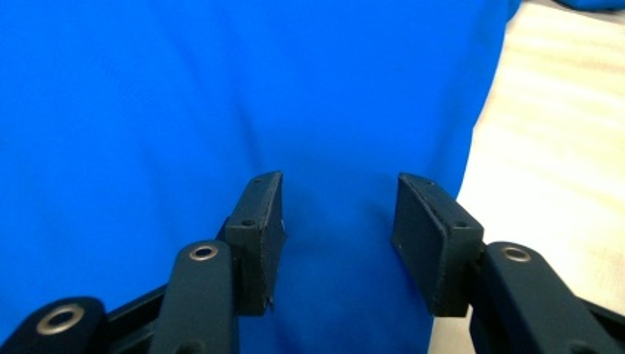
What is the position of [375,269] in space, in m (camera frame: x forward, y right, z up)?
(0.097, 0.020, -0.028)

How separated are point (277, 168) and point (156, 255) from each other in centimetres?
5.3

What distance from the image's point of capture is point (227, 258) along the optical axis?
6.6cm

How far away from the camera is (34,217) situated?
0.392 feet

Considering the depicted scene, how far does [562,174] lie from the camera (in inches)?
4.84

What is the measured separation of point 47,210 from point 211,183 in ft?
0.205

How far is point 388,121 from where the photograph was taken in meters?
0.131

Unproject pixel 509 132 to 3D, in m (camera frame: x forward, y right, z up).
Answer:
(0.131, 0.082, 0.019)

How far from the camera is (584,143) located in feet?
0.422

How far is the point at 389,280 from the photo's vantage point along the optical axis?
0.096m

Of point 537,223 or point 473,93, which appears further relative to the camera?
point 473,93

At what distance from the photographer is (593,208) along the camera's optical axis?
117mm

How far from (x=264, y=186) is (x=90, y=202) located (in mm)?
80

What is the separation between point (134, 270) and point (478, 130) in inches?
5.52

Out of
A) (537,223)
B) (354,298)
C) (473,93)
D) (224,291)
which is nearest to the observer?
(224,291)

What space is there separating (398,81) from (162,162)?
0.352 ft

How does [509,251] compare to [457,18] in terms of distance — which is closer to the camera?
[509,251]

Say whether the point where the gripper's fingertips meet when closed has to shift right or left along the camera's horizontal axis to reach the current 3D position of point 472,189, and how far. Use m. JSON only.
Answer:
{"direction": "right", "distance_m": 0.052}

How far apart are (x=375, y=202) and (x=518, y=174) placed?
5.9 cm

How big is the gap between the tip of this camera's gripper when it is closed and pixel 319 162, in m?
0.019

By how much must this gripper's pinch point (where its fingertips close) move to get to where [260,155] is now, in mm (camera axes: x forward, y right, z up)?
(17, -30, 17)

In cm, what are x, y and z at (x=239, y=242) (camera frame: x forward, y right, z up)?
(7.2, -1.6, -1.4)

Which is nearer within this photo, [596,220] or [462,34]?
[596,220]

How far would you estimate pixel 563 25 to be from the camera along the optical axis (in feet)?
0.516

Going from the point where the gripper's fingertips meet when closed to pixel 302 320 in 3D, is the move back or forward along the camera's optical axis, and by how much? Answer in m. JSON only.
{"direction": "back", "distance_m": 0.020}

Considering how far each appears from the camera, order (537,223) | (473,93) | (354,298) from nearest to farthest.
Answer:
(354,298), (537,223), (473,93)

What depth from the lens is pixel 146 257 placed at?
0.110 m
